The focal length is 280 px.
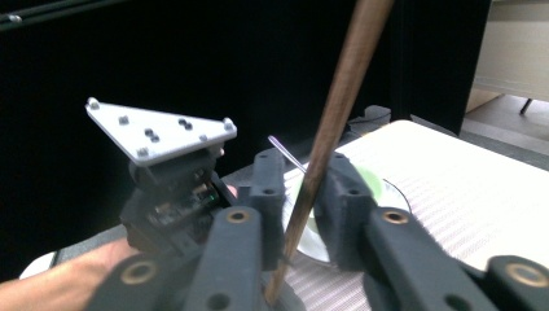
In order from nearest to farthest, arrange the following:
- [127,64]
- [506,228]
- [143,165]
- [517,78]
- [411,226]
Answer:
[411,226] → [143,165] → [506,228] → [127,64] → [517,78]

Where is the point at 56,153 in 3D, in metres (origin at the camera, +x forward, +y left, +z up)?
(1.082, 0.843, 0.003)

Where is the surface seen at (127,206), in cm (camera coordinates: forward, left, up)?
(18.3, 9.5, -3.4)

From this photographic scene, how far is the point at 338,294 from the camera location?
327mm

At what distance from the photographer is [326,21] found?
1.386 meters

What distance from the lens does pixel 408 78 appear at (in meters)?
1.510

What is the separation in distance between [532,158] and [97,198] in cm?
202.4

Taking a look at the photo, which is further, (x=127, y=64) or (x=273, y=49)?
(x=273, y=49)

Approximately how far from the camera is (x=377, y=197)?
14.23 inches

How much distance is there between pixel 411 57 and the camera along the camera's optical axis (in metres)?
1.445

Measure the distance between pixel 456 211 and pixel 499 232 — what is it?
0.052 meters

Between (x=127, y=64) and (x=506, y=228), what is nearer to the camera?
(x=506, y=228)

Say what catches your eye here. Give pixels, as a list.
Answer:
- chopstick (343, 91)

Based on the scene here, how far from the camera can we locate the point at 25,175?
1.067m

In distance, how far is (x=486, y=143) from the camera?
151.2 centimetres

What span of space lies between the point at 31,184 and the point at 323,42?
4.663 ft

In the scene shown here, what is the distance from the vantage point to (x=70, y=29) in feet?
3.057

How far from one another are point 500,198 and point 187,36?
1116mm
